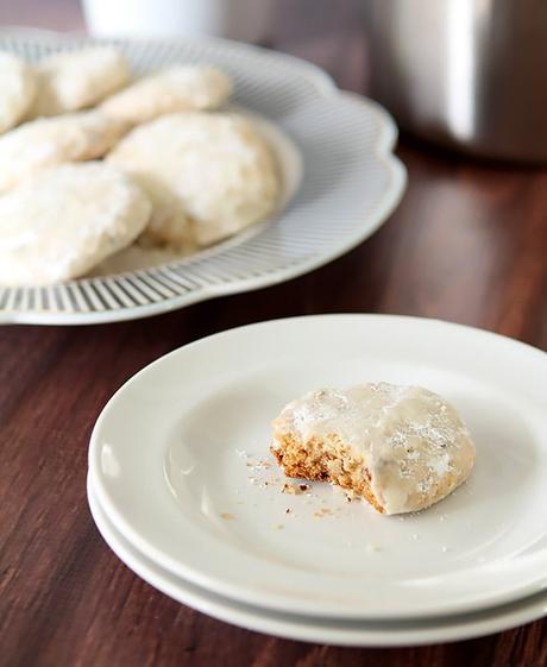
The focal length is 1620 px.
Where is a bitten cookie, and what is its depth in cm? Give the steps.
Position in the image: (377, 445)
Endpoints: (275, 428), (472, 459)
Size in pixels = √((472 - 275)² + (459 - 428)²) = 199 px
Physical size ≈ 6.0 cm
Distance from the camera = focal length × physical size / size in pixels = 1620 × 6.0 / 199 = 48.8 cm
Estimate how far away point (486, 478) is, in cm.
49.5
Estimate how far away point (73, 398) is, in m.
0.58
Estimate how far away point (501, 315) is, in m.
0.64
